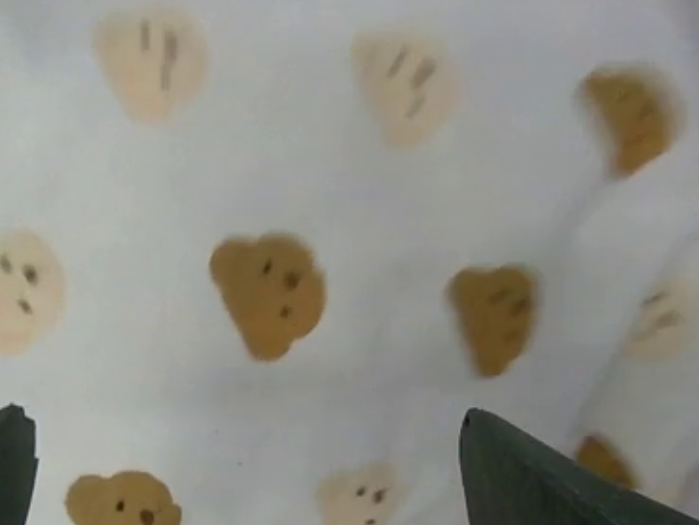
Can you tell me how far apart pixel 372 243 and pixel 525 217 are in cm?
6.0

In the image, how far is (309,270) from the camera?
0.255 m

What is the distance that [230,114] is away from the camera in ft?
0.847

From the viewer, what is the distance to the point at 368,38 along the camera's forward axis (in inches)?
10.91

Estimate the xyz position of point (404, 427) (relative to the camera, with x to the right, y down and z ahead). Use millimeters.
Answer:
(19, 59, 266)

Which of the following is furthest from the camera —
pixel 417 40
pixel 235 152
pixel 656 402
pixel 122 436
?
pixel 656 402

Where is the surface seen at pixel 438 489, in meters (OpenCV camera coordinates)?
(0.034, 0.087, 0.281)

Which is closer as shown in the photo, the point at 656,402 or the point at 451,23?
the point at 451,23

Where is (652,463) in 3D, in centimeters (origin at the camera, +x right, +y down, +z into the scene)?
(13.5, 9.0, 34.0)

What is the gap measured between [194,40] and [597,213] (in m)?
0.161

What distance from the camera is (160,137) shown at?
251 mm

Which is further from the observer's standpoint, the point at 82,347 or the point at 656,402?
the point at 656,402

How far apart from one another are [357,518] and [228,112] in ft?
0.495

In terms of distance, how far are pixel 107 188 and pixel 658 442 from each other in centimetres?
25.9

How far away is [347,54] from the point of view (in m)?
0.274

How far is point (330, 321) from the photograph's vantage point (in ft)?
0.837

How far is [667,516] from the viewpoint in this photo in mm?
93

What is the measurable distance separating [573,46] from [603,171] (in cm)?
4.9

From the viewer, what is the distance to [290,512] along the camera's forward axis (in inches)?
9.92

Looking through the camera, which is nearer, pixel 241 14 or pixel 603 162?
pixel 241 14

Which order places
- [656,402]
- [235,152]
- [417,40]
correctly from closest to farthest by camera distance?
[235,152] < [417,40] < [656,402]

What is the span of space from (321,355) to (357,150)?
0.073 metres

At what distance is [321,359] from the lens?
9.96 inches
